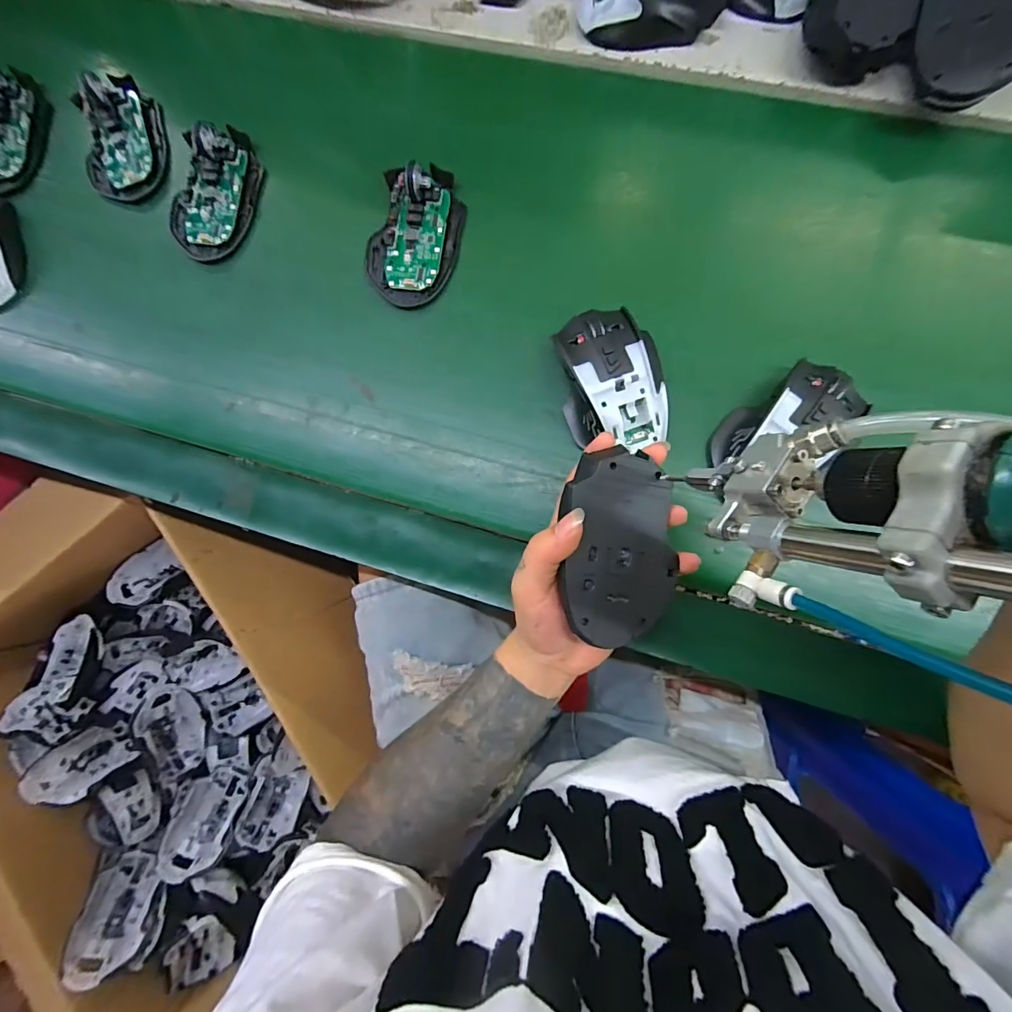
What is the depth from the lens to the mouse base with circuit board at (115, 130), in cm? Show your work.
Edge pixels: (110, 73), (137, 205)
Physical size parallel to the image plane ≈ 12.1 cm
Size in pixels = √((137 − 110)² + (205 − 73)²) = 135 px
Focal length ≈ 460 px
Distance from the camera = focal length × physical size ÷ size in pixels = 460 × 12.1 ÷ 135 = 41.2 cm
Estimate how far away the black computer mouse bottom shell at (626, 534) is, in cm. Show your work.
Edge pixels: (618, 444), (618, 648)
Physical size parallel to the image plane ≈ 12.5 cm
Size in pixels = 648 − 444 = 204 px
Distance from the camera = focal length × physical size ÷ size in pixels = 460 × 12.5 ÷ 204 = 28.2 cm
